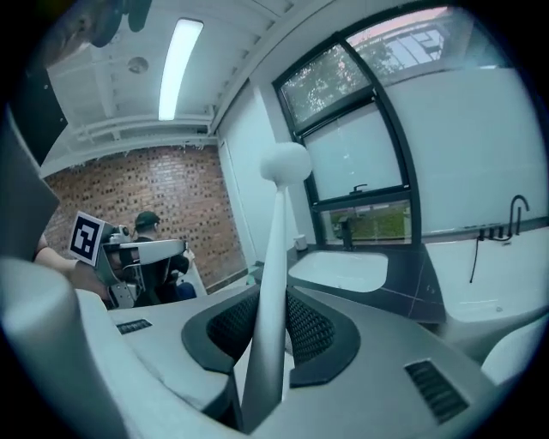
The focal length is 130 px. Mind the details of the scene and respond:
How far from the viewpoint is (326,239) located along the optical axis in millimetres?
1813

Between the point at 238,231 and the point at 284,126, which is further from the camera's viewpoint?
the point at 238,231

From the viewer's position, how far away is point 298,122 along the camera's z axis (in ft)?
5.512

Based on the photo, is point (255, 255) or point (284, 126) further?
point (255, 255)

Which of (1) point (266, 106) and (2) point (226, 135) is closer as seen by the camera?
(1) point (266, 106)

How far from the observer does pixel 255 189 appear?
2.245 m

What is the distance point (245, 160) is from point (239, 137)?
0.517 meters

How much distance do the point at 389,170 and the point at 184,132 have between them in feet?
13.477

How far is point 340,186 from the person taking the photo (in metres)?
1.498

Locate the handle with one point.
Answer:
[273,284]

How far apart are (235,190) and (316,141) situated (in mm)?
1976

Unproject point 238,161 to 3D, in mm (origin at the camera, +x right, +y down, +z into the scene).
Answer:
(-673, -1138, 2441)

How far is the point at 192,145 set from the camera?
2.681m

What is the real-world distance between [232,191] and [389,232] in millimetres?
3031

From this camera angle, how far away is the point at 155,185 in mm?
2107

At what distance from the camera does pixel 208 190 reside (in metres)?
2.887

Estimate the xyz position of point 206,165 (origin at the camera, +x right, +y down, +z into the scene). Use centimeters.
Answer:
(-164.5, -132.3, 289.1)

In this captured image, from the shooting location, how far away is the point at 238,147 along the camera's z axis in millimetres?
2355
